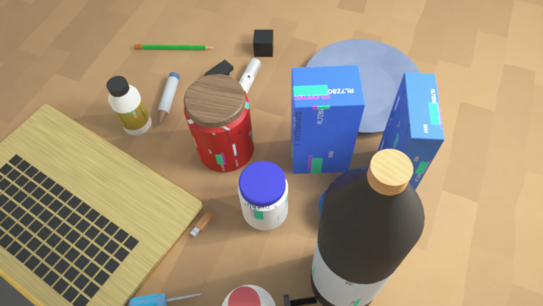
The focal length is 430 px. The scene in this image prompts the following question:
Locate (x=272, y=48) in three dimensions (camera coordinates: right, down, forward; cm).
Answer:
(0.2, -18.5, 76.6)

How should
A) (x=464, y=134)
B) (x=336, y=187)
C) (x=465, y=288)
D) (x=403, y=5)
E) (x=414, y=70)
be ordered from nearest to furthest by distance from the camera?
(x=336, y=187), (x=465, y=288), (x=464, y=134), (x=414, y=70), (x=403, y=5)

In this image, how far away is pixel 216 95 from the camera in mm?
571

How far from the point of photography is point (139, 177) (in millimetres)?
651

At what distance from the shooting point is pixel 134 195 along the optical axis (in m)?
0.636

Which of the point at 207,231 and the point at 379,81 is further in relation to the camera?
the point at 379,81

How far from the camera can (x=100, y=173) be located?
0.656 m

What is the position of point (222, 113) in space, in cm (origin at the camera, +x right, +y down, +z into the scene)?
(-6.3, -5.0, 55.5)

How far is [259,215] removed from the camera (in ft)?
1.848

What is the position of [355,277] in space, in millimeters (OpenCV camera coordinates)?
(79, 117, 404)

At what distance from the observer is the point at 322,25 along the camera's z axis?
2.694 ft

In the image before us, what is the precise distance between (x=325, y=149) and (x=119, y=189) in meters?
0.310

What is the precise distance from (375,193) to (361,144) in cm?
37.2

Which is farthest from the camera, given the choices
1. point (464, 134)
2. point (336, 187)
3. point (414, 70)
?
point (414, 70)

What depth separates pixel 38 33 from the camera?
2.741ft

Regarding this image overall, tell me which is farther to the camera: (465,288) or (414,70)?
(414,70)

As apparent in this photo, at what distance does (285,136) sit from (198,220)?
0.631 feet

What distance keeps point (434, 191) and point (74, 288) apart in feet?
1.705

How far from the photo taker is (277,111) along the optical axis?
721mm

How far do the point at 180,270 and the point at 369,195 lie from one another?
1.161 ft

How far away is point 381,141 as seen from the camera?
2.116 ft

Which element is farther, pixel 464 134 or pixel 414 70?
pixel 414 70

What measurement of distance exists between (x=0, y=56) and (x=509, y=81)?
0.921 metres
